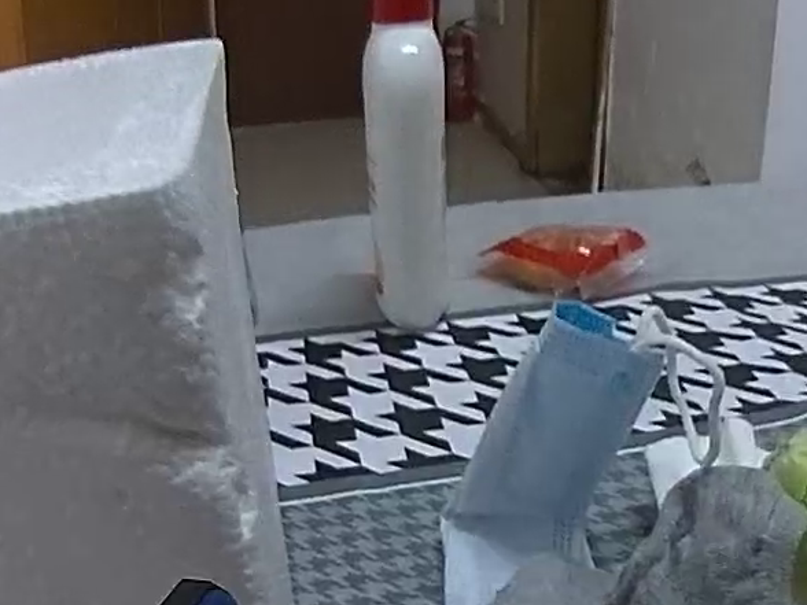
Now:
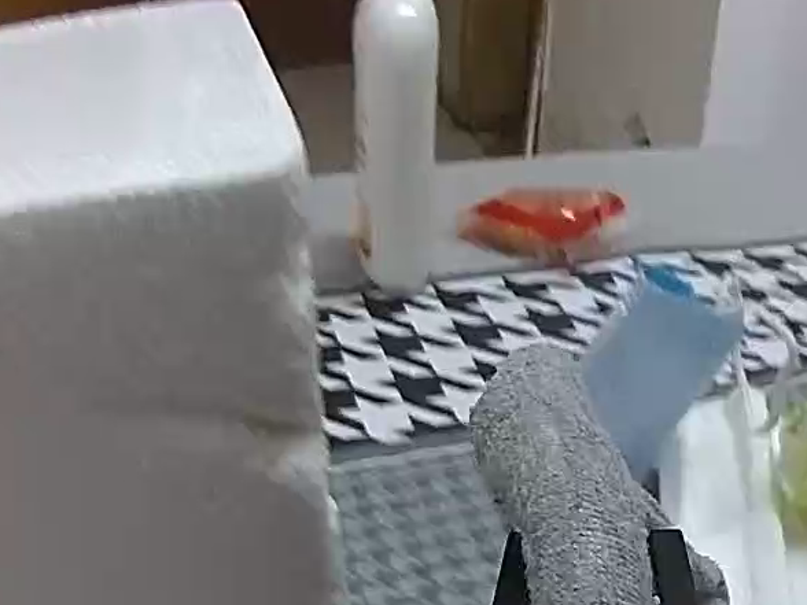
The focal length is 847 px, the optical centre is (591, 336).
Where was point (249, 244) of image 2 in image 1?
[131, 257]
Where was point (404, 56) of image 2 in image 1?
[407, 95]
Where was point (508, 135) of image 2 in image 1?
[574, 181]
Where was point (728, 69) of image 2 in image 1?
[784, 109]
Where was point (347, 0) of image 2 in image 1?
hidden
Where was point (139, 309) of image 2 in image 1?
[40, 317]
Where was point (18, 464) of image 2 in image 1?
out of view
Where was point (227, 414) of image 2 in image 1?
[128, 419]
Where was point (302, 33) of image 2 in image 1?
hidden
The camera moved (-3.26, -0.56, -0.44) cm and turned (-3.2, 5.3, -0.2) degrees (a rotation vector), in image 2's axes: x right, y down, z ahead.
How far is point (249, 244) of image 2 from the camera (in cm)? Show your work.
Same point in image 1: (131, 257)
Lens distortion: too large to triangulate
Depth by eye ≈ 11.4 cm
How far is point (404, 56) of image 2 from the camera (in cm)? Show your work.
Same point in image 1: (407, 95)
Lens distortion: too large to triangulate
Depth by eye ≈ 35.0 cm
